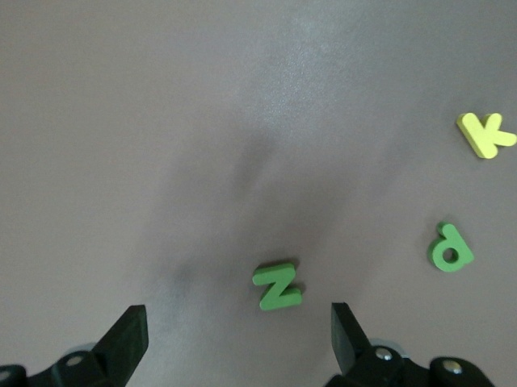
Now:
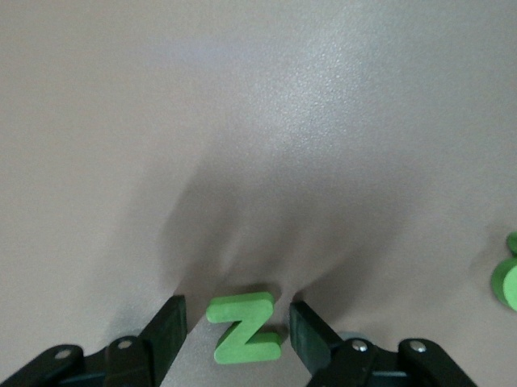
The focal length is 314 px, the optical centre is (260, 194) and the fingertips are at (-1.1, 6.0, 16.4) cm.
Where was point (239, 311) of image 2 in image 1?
[274, 276]
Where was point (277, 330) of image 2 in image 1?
[298, 286]
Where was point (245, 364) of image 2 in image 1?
[280, 308]
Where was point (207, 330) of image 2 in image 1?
[254, 289]
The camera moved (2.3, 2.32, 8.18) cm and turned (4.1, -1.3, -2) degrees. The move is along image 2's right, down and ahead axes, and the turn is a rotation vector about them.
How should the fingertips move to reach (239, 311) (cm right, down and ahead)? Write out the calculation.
In image 1: (274, 276)
Lens distortion: small
With the camera's turn undone = (274, 276) rotated by (-4.1, 1.3, 2) degrees = (278, 301)
Disparity in x = 278 - 239 = 39 px
Pixels from centre = 278 - 260 = 18 px
Depth = (focal length * move right - pixels from centre * move ahead) / disparity = (314 * 2.3 - 18 * 8.18) / 39 = (722.2 - 147.24) / 39 = 574.96 / 39 = 14.7 cm
Right of the camera = (x - centre x) * depth / focal length = (239 - 260) * 14.7 / 314 = -1.0 cm
Down from the camera = (y - centre y) * depth / focal length = (311 - 194) * 14.7 / 314 = 5.5 cm
From the fingertips = (right, down, depth) - fingertips = (-1.0, 5.5, 14.7) - (-1.1, 6.0, 16.4) = (0.1, -0.5, -1.7) cm
Would closing now pinch that exact spot? yes
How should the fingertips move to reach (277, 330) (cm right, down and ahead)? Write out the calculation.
In image 1: (298, 286)
Lens distortion: small
With the camera's turn undone = (298, 286) rotated by (-4.1, 1.3, 2) degrees = (303, 313)
Disparity in x = 303 - 277 = 26 px
Pixels from centre = 303 - 260 = 43 px
Depth = (focal length * move right - pixels from centre * move ahead) / disparity = (314 * 2.3 - 43 * 8.18) / 26 = (722.2 - 351.74) / 26 = 370.46 / 26 = 14.2 cm
Right of the camera = (x - centre x) * depth / focal length = (277 - 260) * 14.2 / 314 = 0.8 cm
Down from the camera = (y - centre y) * depth / focal length = (330 - 194) * 14.2 / 314 = 6.2 cm
From the fingertips = (right, down, depth) - fingertips = (0.8, 6.2, 14.2) - (-1.1, 6.0, 16.4) = (1.9, 0.2, -2.2) cm
Would closing now pinch that exact spot? yes
